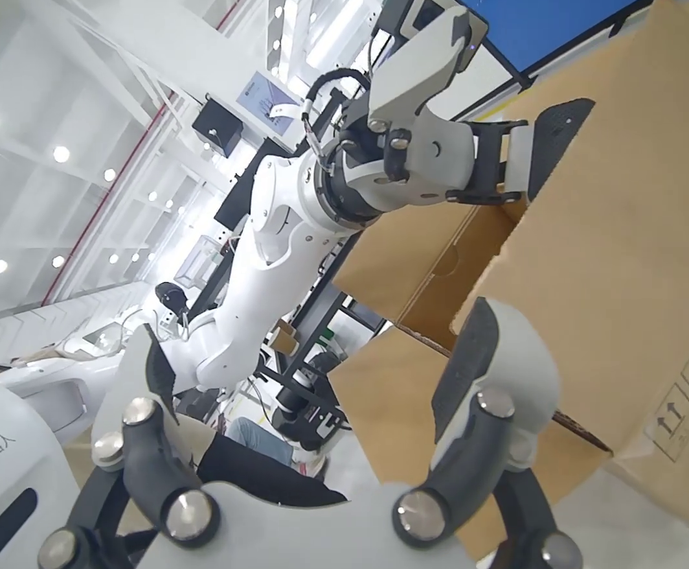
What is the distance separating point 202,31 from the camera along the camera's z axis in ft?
11.146

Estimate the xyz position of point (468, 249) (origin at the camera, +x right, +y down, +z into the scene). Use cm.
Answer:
(18.1, -4.6, 47.5)

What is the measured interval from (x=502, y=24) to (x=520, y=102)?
2.651 meters

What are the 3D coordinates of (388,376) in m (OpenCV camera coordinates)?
(0.048, 0.112, 0.364)

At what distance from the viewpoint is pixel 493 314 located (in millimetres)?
87

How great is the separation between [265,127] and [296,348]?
3.563 m

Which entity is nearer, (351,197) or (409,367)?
(351,197)

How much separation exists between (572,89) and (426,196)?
0.886 feet

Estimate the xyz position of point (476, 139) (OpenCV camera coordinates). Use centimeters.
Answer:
(8.3, -8.9, 20.1)

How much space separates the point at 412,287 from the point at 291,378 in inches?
23.47

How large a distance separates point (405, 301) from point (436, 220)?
0.131 meters

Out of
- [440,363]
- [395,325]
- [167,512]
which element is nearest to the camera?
[167,512]

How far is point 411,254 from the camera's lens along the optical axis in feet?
1.544

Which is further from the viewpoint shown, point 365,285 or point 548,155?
point 365,285

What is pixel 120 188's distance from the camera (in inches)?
183.56

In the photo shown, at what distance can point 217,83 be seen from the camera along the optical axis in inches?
140.39

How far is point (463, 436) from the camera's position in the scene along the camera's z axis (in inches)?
2.71

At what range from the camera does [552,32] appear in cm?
211.5

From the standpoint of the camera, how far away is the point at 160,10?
10.617ft

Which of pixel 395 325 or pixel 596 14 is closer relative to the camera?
pixel 395 325

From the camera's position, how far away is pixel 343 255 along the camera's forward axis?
1185mm

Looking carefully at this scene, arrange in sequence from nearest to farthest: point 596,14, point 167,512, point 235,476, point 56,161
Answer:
point 167,512
point 235,476
point 596,14
point 56,161

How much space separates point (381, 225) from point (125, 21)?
465.7cm
